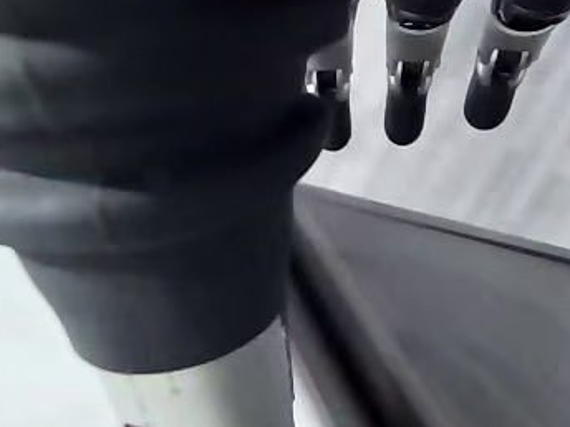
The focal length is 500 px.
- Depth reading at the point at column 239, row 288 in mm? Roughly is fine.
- about 64 millimeters
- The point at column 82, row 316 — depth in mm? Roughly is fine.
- about 63 millimeters
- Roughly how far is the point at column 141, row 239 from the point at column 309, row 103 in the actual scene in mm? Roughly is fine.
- about 25 millimeters
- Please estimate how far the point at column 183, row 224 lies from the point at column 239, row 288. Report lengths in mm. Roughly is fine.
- about 12 millimeters
